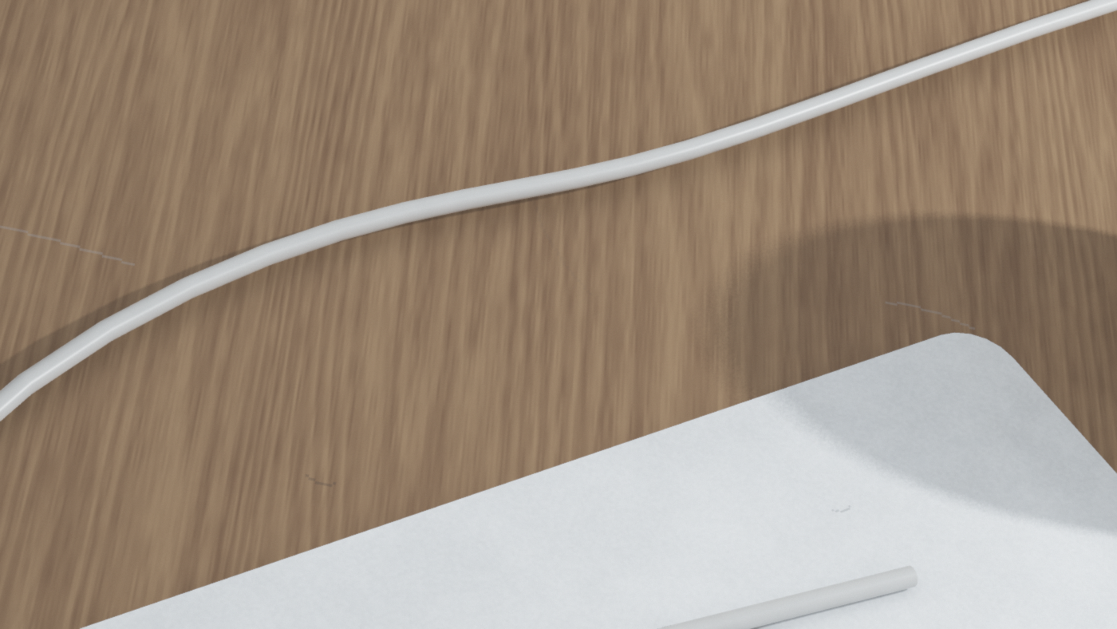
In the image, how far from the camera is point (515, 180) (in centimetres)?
47.4

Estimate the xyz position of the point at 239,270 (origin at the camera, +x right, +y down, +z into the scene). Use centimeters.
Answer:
(-4.9, -0.7, 44.6)

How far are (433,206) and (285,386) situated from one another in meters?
0.045

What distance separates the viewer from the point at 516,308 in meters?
0.461

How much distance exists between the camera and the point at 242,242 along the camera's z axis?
0.458m

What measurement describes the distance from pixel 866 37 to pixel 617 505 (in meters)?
0.135

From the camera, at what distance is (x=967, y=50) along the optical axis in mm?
526

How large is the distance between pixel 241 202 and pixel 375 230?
22 mm

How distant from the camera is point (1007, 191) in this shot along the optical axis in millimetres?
509

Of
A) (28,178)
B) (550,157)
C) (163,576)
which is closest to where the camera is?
(163,576)

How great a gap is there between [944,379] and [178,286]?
4.87 inches

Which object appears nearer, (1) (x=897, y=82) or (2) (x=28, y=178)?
(2) (x=28, y=178)

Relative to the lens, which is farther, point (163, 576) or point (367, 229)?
point (367, 229)

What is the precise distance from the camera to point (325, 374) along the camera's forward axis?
44.2 centimetres

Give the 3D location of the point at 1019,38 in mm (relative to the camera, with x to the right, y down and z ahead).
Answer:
(84, -51, 534)

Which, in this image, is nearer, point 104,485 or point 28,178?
point 104,485

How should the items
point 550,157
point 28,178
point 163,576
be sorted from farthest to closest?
point 550,157 > point 28,178 > point 163,576

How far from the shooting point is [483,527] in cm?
42.4

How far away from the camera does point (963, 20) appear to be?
1.778 feet

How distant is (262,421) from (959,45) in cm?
16.3

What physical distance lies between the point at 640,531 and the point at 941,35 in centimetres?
14.7

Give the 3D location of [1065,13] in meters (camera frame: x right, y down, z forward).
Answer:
(0.094, -0.056, 0.541)

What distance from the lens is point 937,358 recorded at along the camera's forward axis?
0.471 m
